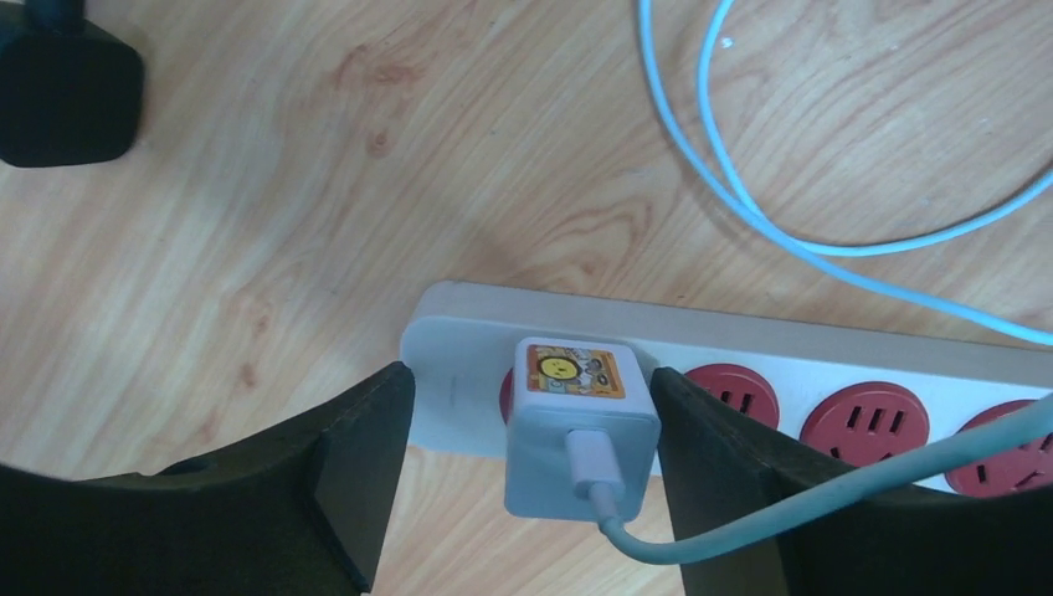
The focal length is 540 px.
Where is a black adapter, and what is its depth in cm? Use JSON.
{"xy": [71, 68], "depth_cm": 13.0}
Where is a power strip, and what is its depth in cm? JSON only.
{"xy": [817, 360], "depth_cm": 15.3}
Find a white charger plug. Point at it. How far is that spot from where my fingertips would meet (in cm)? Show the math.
Where the fingertips would meet: pixel (533, 370), depth ~ 14.9 cm
White charger plug: pixel (582, 419), depth ~ 11.2 cm
Ahead = object depth - fingertip depth = 11.2 - 14.9 = -3.7 cm
Right of the fingertips ~ 1.1 cm
Down from the fingertips ~ 0.6 cm
Total distance = sqrt(ahead**2 + right**2 + down**2) = sqrt((-3.7)**2 + 1.1**2 + 0.6**2) = 3.9 cm
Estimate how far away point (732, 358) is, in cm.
15.1
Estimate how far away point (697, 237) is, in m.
0.17
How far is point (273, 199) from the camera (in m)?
0.16
